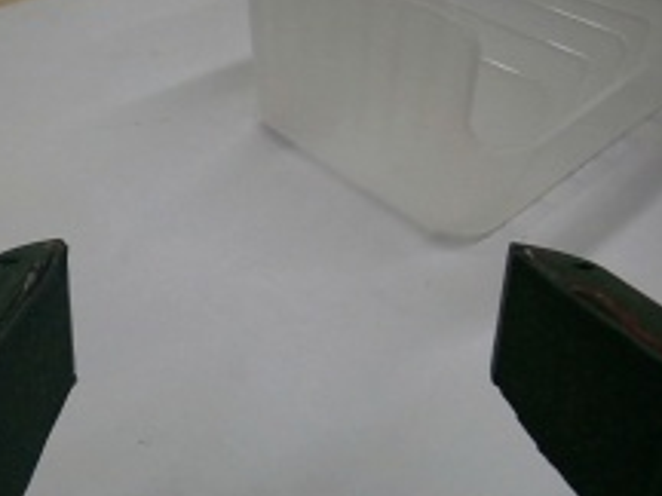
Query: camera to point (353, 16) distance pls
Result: 24.0 cm
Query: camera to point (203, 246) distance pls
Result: 26.1 cm
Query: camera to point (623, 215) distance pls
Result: 29.9 cm
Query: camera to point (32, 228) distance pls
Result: 25.9 cm
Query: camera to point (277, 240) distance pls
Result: 26.8 cm
